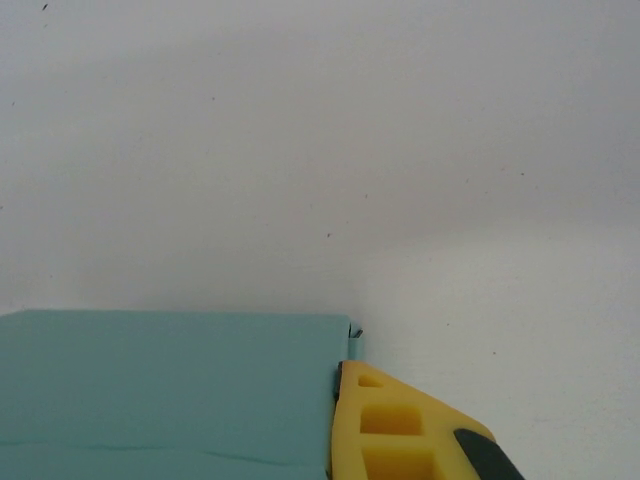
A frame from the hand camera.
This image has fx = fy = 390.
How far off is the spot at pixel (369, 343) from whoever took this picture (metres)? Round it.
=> Its depth is about 0.19 metres.
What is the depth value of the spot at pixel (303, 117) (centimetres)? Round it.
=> Around 22 centimetres.
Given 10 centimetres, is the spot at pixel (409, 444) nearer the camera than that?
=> Yes
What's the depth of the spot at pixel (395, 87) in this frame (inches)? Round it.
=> It's roughly 8 inches from the lens.
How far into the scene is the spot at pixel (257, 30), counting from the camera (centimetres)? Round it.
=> 23 centimetres or so.
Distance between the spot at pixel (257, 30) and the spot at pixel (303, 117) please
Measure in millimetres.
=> Estimated: 67 millimetres.
